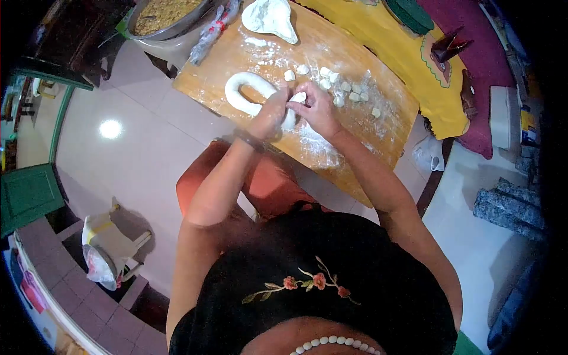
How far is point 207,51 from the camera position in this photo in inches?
15.04

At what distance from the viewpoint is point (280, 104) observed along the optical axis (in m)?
0.323

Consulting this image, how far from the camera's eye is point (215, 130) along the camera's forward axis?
854 mm

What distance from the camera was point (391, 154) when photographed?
49.4 cm

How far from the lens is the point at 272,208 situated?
43.1 cm

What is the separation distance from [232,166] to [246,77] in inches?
9.22

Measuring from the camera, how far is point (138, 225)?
33.38 inches

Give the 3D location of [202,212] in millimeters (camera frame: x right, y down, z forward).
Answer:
(-126, 63, 302)

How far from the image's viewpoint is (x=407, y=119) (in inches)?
19.13

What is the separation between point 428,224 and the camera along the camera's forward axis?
2.939 feet

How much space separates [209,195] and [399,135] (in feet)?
1.910

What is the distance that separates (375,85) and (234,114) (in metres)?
0.434

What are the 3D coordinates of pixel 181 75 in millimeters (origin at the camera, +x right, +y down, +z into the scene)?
(-249, -275, 394)

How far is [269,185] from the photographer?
16.67 inches

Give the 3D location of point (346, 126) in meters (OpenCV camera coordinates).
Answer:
(0.201, -0.138, 0.461)

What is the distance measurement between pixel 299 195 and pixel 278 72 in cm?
32.8
